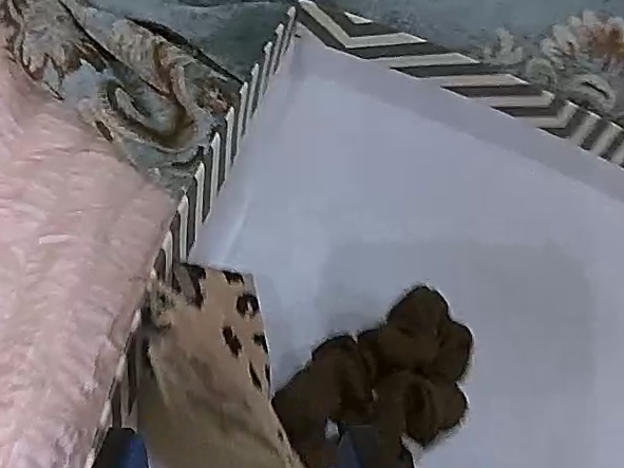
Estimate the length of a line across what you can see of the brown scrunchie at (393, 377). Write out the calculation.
True size ≈ 3.5 cm
Edge pixels: (349, 335), (411, 438)
Size in pixels = √((411 − 349)² + (438 − 335)²) = 120 px
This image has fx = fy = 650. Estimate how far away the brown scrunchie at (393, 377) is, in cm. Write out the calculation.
Distance from the camera = focal length × true size / size in pixels = 650 × 3.5 / 120 = 19.0 cm
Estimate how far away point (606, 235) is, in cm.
24.2
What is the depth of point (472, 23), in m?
0.241
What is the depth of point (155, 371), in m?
0.149
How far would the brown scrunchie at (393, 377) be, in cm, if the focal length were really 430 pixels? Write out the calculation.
Distance from the camera = focal length × true size / size in pixels = 430 × 3.5 / 120 = 12.5 cm
